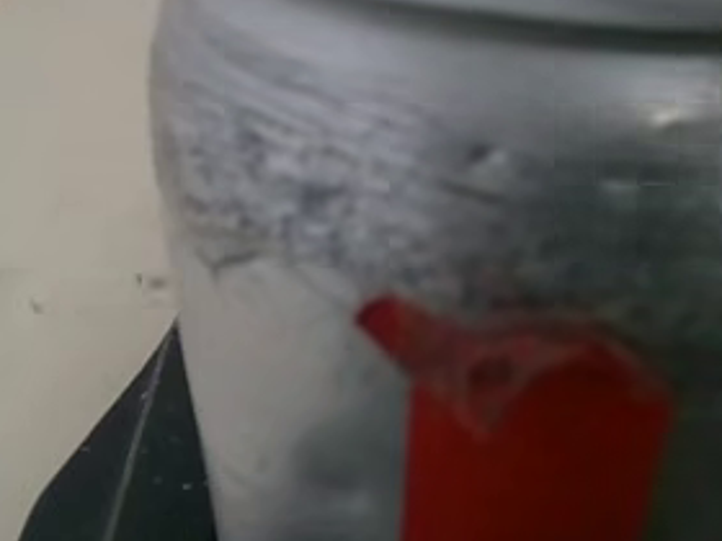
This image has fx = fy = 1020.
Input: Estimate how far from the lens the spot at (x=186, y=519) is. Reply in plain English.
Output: Around 6.4 centimetres.
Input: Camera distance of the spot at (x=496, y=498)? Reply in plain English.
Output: Maybe 5.7 centimetres.
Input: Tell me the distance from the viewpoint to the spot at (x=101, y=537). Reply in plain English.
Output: The spot at (x=101, y=537) sits about 6.3 centimetres away.
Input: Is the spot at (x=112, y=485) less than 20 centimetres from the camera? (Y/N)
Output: Y
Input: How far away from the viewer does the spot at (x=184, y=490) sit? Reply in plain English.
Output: Approximately 6.5 centimetres.
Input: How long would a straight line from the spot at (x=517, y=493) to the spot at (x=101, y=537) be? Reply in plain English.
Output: approx 2.5 centimetres
